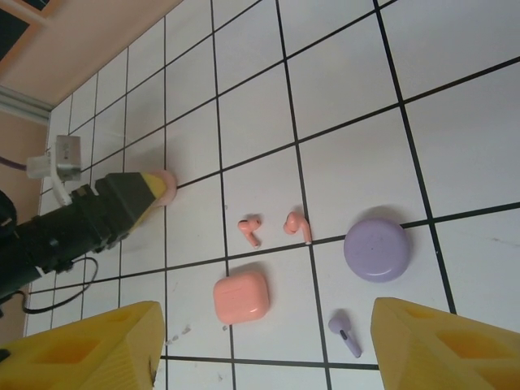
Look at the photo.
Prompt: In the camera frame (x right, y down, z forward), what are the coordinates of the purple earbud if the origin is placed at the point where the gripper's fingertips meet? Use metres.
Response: (0.065, 0.070, 0.154)

